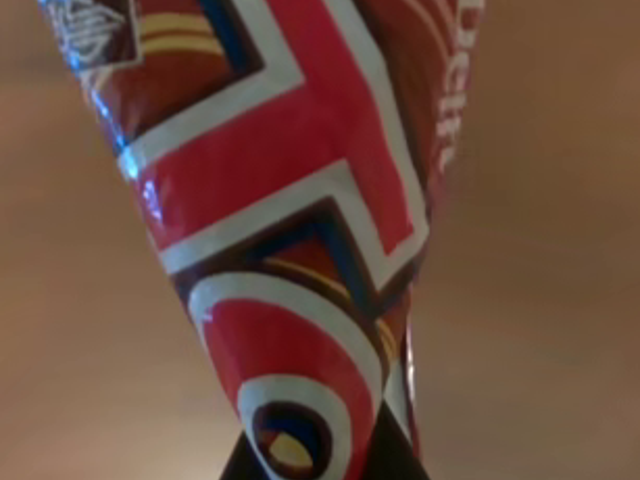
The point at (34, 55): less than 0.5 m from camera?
yes
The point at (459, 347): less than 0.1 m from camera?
no
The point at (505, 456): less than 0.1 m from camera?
no
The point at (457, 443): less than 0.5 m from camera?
yes
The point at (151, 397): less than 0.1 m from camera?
no
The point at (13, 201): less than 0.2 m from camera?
no
